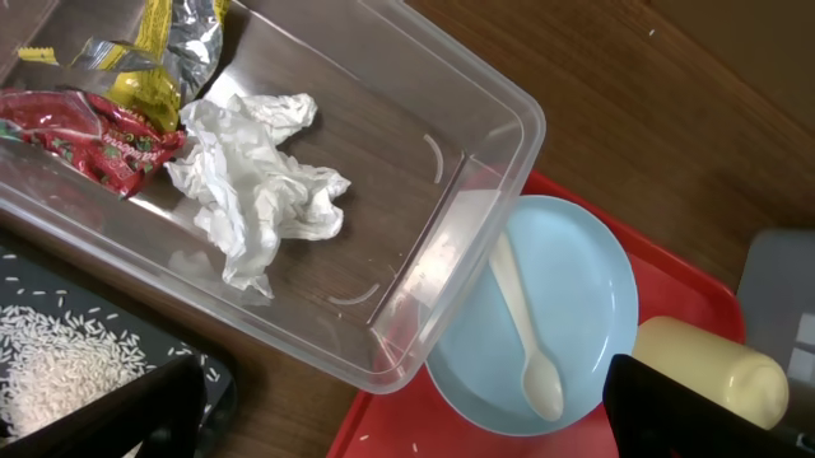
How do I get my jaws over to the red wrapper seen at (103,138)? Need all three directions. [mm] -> Left by 192 mm, then up by 11 mm, then forward by 186 mm.
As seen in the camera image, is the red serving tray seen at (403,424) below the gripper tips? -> Yes.
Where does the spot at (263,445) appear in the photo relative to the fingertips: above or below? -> Below.
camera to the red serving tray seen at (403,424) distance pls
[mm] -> 317 mm.
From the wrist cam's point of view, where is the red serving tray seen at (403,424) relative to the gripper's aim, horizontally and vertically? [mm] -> Left by 4 mm, then down by 202 mm.
